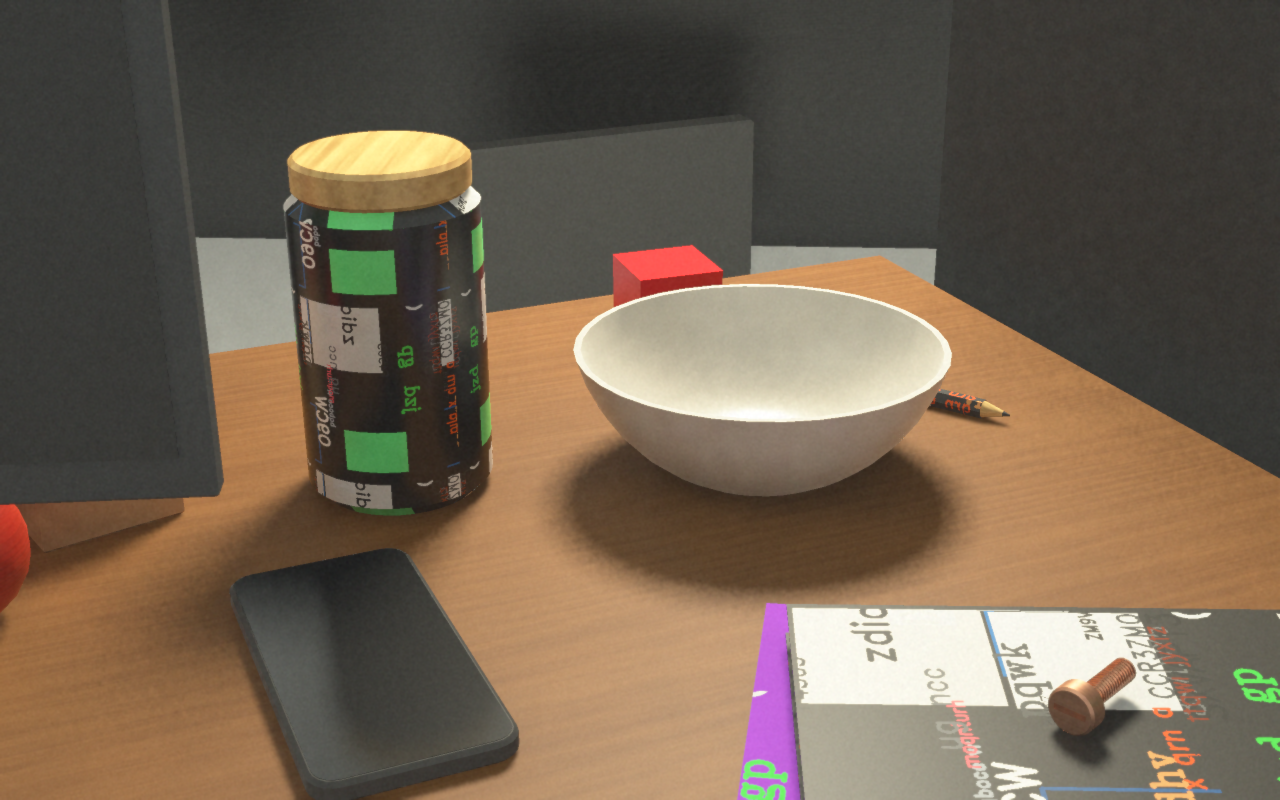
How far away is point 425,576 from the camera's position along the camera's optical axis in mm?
630

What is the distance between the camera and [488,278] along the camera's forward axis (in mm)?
2886

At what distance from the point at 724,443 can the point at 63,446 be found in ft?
0.935

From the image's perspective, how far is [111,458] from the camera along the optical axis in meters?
0.421

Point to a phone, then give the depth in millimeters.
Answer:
[369, 675], 552 millimeters

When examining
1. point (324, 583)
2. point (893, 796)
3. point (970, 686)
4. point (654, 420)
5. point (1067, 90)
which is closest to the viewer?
point (893, 796)

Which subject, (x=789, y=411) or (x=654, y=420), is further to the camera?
(x=789, y=411)

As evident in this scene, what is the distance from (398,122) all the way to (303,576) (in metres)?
2.927

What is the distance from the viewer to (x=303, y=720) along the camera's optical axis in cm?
52.8

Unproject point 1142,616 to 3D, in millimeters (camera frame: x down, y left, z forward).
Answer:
(70, -163, 538)

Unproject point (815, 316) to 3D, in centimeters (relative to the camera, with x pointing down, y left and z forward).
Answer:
(-3.9, -8.2, 76.8)

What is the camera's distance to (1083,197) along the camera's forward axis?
87.2 cm

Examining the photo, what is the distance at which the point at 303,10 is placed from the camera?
3.366 m

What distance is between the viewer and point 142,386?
1.358 ft

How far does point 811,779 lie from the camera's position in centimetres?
45.9

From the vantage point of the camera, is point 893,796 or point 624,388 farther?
point 624,388

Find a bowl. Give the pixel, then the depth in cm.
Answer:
(761,376), 76.8 cm

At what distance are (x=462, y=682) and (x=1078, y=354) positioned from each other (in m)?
0.474

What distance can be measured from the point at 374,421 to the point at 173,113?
276mm
